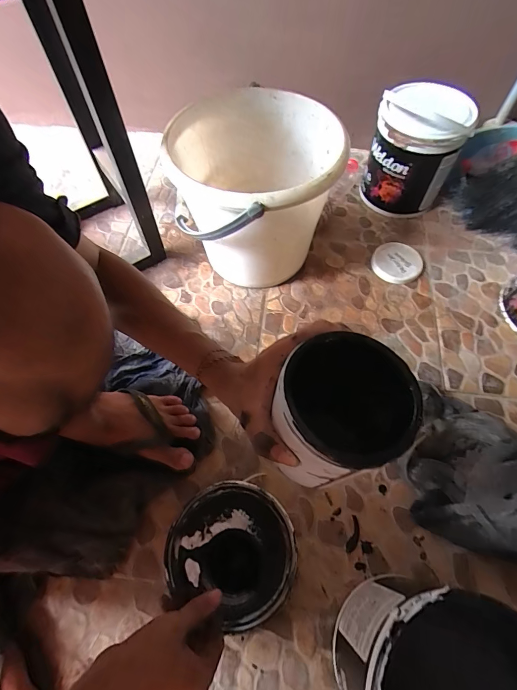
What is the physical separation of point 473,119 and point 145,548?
0.918 m

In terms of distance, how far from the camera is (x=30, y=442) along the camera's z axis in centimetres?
31.5

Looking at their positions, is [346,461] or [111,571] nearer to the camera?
[346,461]

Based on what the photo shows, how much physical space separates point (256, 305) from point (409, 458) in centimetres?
37.6

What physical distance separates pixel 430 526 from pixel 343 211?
2.122 ft

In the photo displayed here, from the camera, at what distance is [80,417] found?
18.38 inches

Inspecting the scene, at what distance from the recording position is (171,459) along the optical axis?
1.650ft

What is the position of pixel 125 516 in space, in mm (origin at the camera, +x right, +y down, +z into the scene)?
(-177, 228, 456)

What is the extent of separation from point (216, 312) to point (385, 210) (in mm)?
459

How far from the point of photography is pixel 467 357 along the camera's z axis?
0.614 metres

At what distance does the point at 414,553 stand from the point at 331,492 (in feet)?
0.435

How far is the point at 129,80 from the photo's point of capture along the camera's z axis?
2.906 feet

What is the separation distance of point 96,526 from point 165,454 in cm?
12.0

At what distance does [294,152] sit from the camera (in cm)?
63.7

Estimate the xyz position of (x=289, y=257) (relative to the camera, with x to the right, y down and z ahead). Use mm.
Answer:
(54, -151, 594)

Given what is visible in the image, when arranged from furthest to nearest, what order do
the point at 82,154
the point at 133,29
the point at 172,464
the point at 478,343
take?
the point at 133,29 > the point at 82,154 > the point at 478,343 > the point at 172,464

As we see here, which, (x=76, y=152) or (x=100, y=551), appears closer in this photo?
(x=100, y=551)

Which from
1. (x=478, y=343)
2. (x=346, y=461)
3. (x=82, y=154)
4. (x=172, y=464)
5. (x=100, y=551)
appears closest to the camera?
(x=346, y=461)

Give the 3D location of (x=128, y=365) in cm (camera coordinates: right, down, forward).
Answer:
(-22.8, 3.6, 60.2)

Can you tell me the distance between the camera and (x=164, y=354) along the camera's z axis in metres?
0.379

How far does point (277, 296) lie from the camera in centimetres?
68.8

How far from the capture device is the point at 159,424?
517mm

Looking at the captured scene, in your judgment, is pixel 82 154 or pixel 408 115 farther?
pixel 82 154
